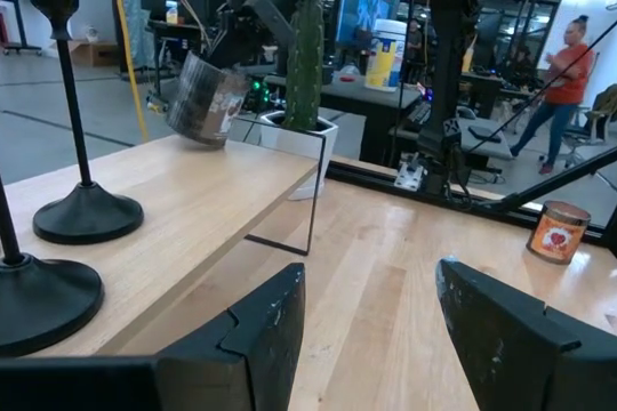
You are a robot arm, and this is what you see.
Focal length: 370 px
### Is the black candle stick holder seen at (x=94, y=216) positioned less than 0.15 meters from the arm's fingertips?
No

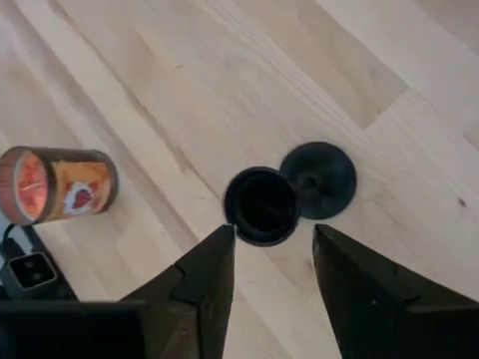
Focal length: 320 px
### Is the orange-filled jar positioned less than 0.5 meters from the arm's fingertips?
Yes

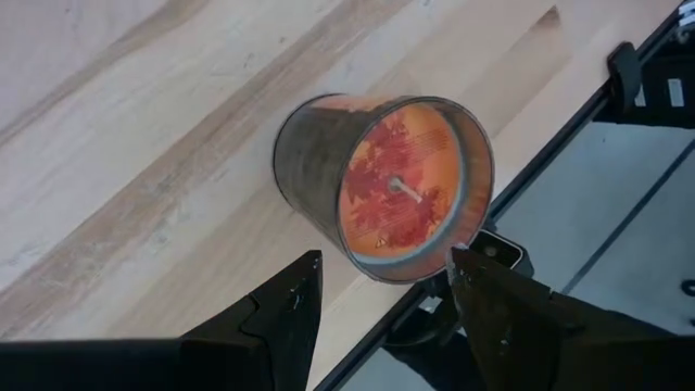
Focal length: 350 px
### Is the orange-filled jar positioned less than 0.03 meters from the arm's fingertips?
No

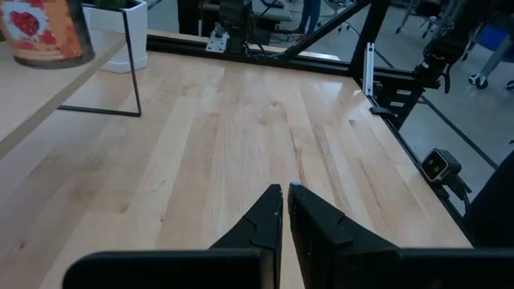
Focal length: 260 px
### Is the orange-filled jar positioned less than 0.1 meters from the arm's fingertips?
No

